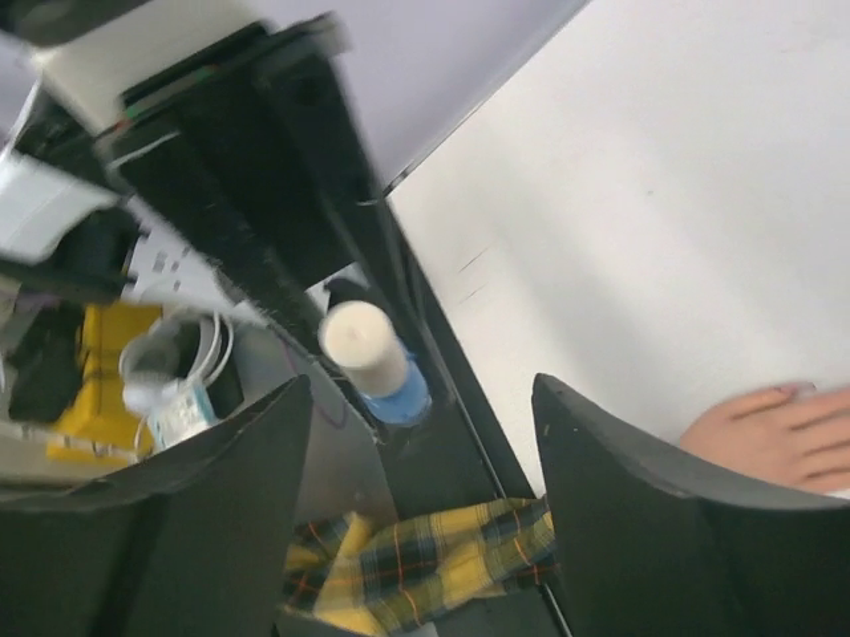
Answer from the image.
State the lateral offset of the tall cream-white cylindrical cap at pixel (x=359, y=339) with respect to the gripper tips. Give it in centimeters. left by 1.3
